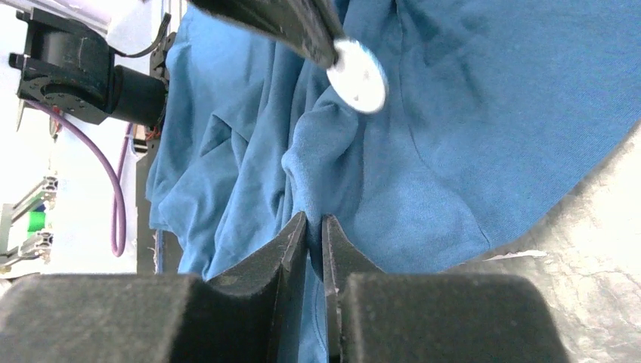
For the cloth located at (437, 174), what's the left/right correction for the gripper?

70 mm to the right.

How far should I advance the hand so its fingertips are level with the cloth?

45 mm.

